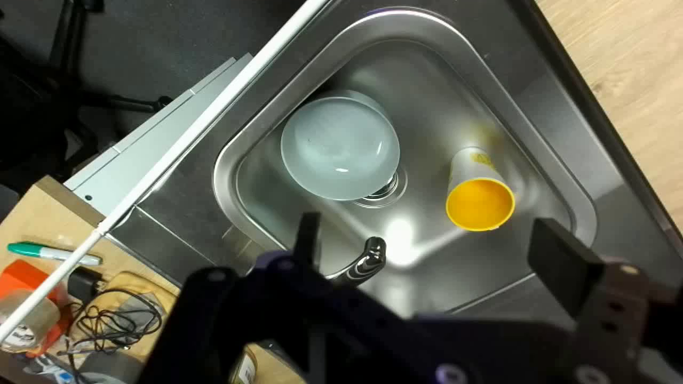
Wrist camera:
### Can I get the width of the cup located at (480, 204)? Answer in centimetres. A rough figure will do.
10 cm.

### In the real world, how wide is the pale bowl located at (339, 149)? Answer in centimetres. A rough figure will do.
18 cm.

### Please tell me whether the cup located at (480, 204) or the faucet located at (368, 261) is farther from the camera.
The cup.

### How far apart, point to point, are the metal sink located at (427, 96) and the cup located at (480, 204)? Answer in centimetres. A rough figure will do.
19 cm.

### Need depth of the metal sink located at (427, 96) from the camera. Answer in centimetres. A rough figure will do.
58 cm.

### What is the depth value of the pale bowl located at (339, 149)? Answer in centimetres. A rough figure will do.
64 cm.

